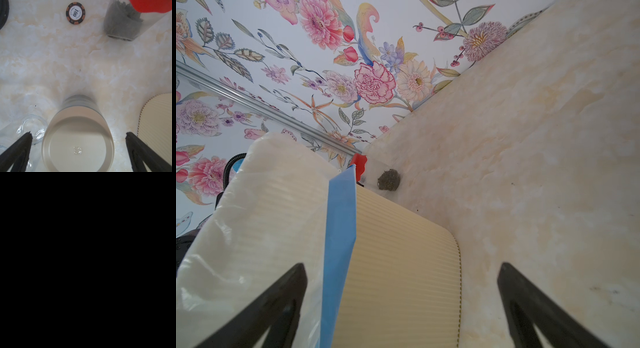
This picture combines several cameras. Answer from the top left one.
Question: Report the horizontal and vertical correction that brings the gripper in line with the beige lid at column 78, row 147. [cm] Use a full sentence.
Answer: The sideways and vertical offset from the gripper's axis to the beige lid at column 78, row 147 is 0.2 cm to the left and 1.6 cm down.

Question: tcp to the poker chip at column 75, row 13 along the approach axis, how far
[cm] Use a full sentence.
Answer: The remaining forward travel before the fingers are even with the poker chip at column 75, row 13 is 17.7 cm.

Question: What is the two-direction offset between the gripper axis and the poker chip at column 75, row 13 (cm)? Use a full sentence.
Answer: Relative to where the gripper currently aims, the poker chip at column 75, row 13 lies 0.8 cm to the left and 12.0 cm up.

Question: How far ahead of the fingertips, along the approach axis, is the red-capped jar at column 123, row 22 (cm)? Use a full sentence.
Answer: Along the gripper's pointing direction, the red-capped jar at column 123, row 22 lies ahead of the fingertips by 8.8 cm.

Question: Looking at this frame, should the TCP go left to align with the red-capped jar at column 123, row 22?
Answer: No.

